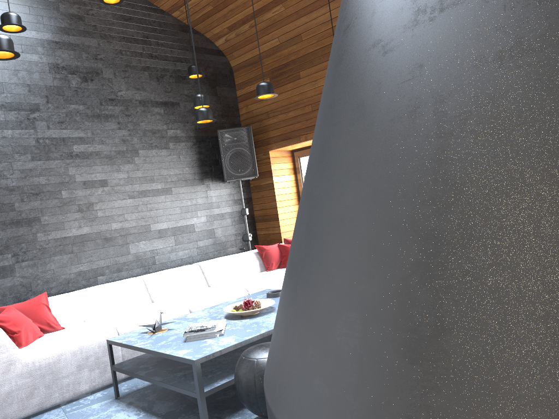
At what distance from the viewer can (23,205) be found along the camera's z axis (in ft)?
16.3

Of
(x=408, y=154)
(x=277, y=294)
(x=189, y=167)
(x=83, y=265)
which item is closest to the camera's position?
(x=408, y=154)

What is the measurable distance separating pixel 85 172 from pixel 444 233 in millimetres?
5500

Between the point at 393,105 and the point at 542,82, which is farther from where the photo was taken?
the point at 393,105

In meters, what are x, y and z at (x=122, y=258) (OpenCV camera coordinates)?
(-1.84, 0.59, 5.64)

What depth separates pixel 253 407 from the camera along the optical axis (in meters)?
2.53

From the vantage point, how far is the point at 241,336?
9.96 ft

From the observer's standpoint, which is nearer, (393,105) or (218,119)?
(393,105)

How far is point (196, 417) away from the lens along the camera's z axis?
2.97 meters

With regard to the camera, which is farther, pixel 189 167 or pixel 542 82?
pixel 189 167

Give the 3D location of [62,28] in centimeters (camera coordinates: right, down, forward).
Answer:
(-242, -201, 541)

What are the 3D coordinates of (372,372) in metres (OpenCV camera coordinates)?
(0.10, 0.17, 0.51)

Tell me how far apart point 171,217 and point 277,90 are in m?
2.20

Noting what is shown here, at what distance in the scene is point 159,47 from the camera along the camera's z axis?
246 inches

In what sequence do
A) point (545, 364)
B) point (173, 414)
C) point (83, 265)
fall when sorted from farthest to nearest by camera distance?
point (83, 265) > point (173, 414) > point (545, 364)

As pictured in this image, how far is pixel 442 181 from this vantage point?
498mm

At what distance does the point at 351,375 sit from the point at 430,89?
329 mm

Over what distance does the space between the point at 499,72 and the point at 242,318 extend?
127 inches

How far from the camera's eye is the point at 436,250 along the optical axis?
0.49 meters

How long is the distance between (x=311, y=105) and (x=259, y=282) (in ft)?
8.03

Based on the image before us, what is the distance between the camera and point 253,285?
4.90 meters

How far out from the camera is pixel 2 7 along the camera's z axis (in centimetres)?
499

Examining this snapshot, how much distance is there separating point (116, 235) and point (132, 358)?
2.33 meters
